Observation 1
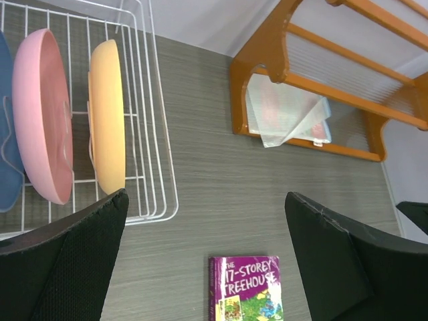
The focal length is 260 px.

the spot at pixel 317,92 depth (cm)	48
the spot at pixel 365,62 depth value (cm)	61
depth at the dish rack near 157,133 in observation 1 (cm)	48
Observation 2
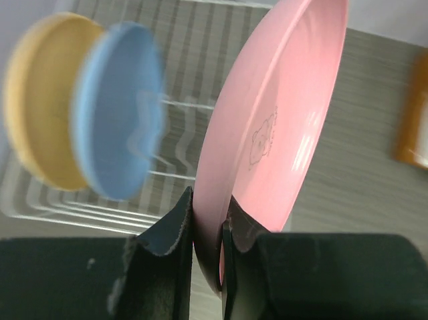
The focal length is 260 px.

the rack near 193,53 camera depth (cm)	43
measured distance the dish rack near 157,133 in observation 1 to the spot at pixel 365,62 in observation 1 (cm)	51
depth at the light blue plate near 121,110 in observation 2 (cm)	31
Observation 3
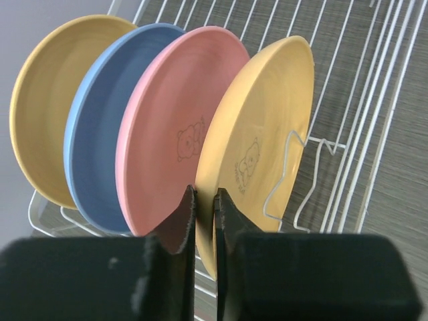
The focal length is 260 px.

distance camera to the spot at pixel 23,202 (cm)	41
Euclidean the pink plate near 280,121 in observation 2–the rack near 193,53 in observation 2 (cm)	28
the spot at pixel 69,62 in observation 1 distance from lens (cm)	44
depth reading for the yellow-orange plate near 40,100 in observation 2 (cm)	25
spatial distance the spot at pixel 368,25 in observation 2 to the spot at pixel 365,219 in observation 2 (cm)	31
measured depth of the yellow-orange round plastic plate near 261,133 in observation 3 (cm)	20
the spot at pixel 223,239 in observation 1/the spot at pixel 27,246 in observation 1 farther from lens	spot at pixel 223,239 in observation 1
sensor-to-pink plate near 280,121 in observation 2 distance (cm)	21
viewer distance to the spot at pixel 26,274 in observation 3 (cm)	3
